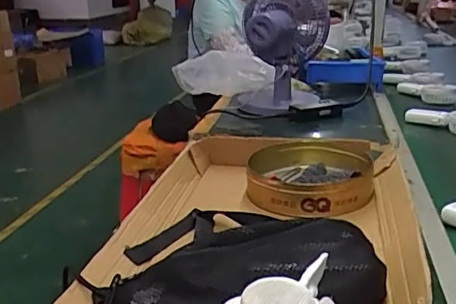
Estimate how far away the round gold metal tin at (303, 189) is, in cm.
79.0
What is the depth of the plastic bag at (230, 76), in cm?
139.3
